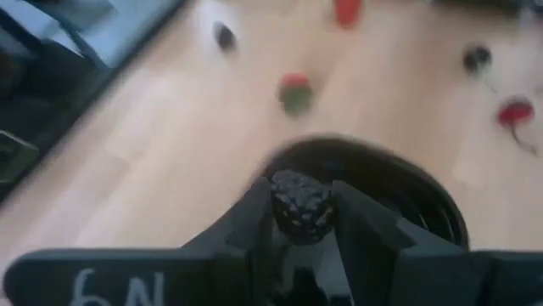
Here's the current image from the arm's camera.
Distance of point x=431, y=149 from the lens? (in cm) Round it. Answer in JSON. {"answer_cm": 26}
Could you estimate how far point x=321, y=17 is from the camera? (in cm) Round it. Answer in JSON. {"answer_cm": 34}
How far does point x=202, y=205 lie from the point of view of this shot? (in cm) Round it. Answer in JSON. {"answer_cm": 25}
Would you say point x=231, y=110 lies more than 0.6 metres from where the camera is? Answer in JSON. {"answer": false}
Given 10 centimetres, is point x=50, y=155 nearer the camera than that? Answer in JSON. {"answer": false}
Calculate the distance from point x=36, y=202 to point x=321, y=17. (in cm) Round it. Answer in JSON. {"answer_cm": 37}
